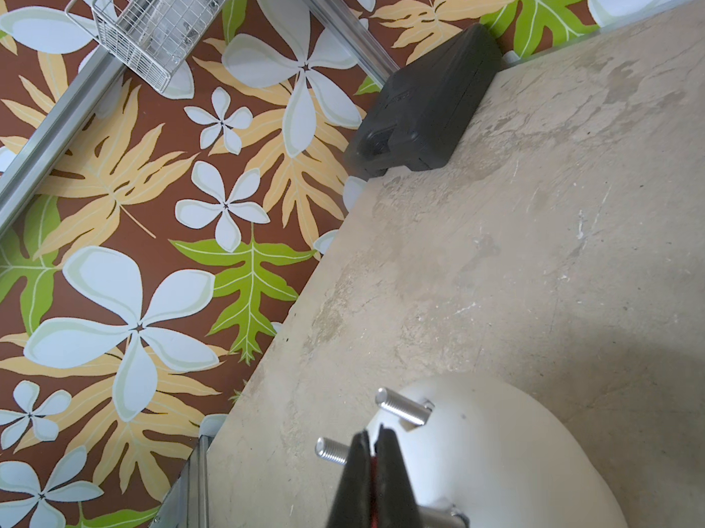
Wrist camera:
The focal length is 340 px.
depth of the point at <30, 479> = 544 millimeters
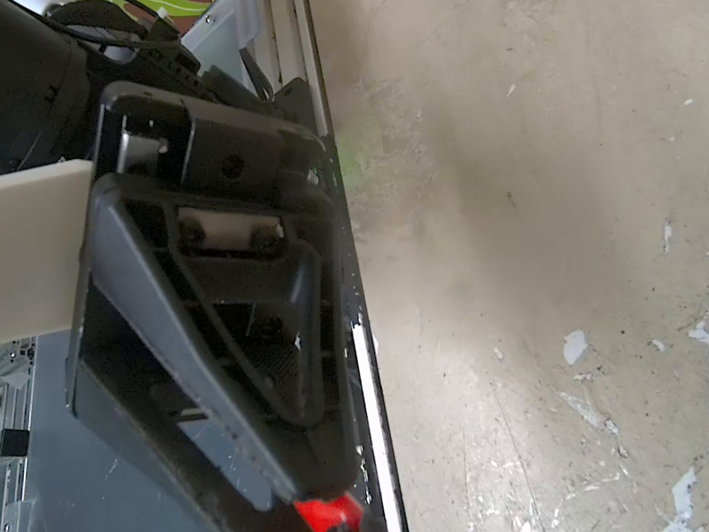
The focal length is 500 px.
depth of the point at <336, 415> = 110 millimeters
